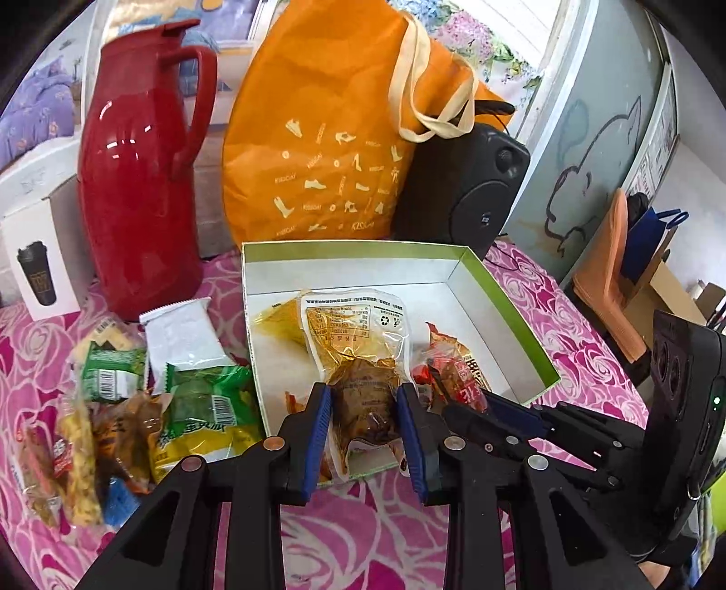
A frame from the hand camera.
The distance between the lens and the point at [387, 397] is 0.118 meters.
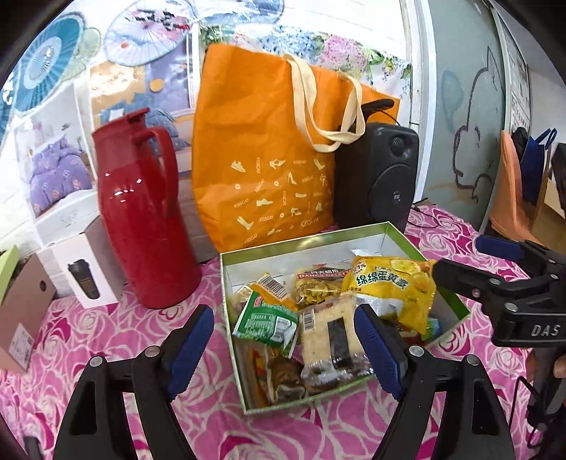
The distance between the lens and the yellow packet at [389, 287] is 0.196 meters.
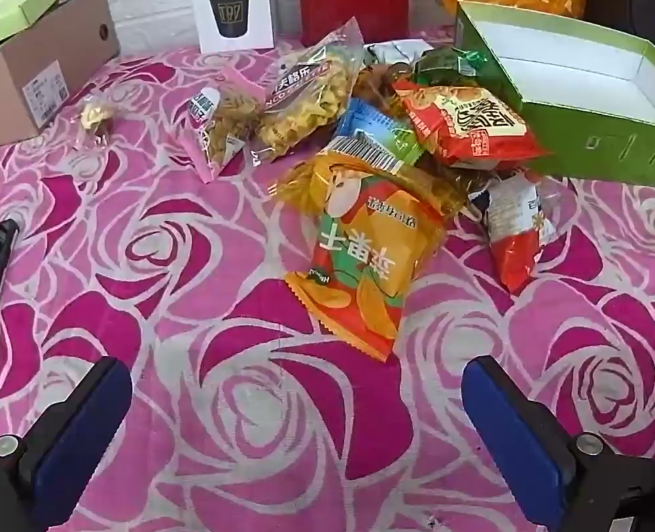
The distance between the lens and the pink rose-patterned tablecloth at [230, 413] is 0.184 meters.
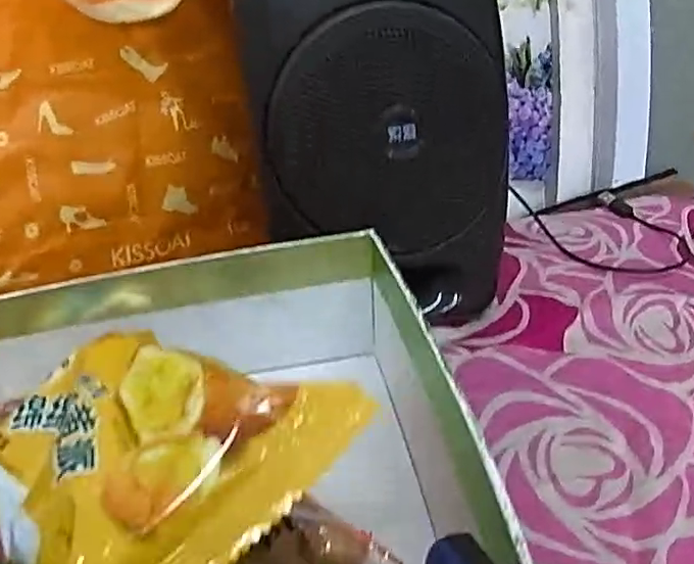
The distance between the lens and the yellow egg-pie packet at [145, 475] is 0.117 meters.
